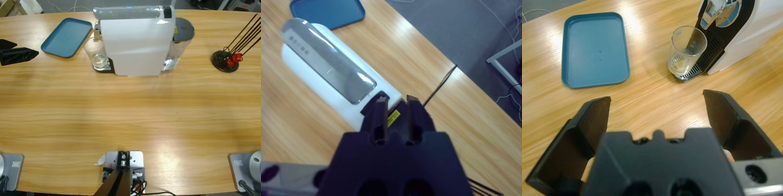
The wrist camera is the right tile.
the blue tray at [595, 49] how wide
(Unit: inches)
6.7 inches
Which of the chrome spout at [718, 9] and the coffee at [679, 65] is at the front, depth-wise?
The chrome spout
